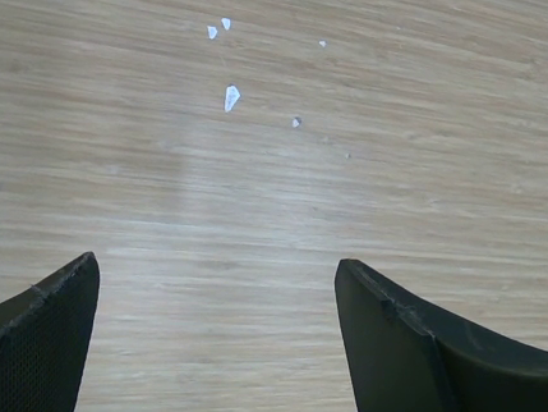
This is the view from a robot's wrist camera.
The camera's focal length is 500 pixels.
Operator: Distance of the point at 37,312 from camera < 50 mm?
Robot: no
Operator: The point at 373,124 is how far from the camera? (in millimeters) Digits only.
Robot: 354
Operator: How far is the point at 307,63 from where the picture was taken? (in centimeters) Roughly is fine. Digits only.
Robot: 33
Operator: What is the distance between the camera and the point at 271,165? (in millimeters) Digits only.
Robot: 333
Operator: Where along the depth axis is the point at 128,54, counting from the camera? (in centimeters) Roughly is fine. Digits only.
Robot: 29
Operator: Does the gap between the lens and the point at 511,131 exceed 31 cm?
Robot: yes
